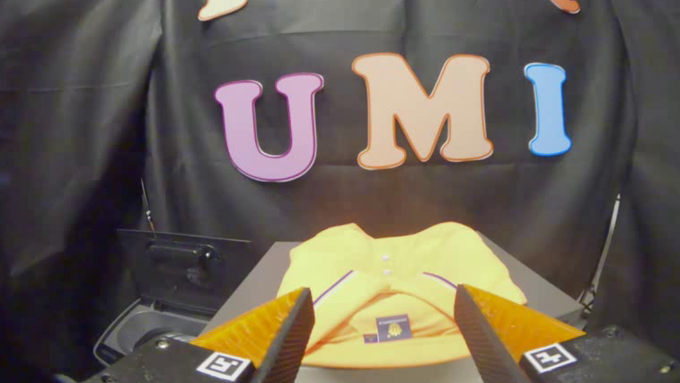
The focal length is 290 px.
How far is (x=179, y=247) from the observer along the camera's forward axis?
1.715ft

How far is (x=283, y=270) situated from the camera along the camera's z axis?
395 millimetres

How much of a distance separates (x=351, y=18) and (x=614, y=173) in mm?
952

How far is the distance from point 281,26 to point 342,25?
6.20 inches

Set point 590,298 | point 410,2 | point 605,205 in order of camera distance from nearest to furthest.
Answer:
point 410,2
point 605,205
point 590,298

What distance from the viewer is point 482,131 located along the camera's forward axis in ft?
2.045

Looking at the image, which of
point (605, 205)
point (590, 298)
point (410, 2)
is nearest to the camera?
point (410, 2)

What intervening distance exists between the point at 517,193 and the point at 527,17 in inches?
22.66

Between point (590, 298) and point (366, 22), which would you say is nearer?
point (366, 22)

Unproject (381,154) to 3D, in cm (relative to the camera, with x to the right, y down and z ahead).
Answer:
(9.2, -9.7, 65.6)

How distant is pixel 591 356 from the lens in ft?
0.155

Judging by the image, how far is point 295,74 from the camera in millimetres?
645

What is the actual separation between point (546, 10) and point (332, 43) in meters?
0.642

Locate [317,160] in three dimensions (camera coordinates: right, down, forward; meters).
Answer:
(-0.055, -0.083, 0.696)

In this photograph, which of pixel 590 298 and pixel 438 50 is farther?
pixel 590 298

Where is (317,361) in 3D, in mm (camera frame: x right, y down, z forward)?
(-24, 151, 192)

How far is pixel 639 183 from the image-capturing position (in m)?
0.582

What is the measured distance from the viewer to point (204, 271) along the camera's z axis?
0.528m

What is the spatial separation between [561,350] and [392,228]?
2.183 feet

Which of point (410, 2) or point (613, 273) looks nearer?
point (410, 2)

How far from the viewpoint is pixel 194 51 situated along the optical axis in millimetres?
654

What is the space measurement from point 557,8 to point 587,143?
491 mm

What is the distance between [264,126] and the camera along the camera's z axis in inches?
27.70
